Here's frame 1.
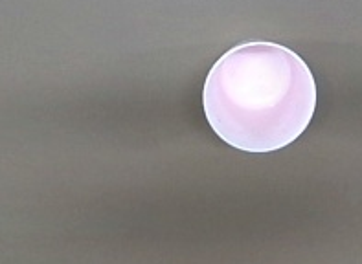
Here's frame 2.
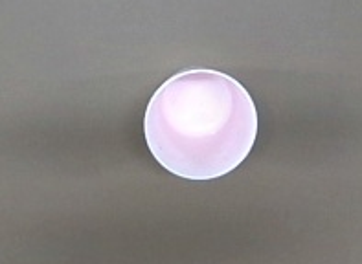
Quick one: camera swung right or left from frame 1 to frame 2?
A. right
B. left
A
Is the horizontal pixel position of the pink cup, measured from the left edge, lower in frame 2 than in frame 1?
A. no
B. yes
B
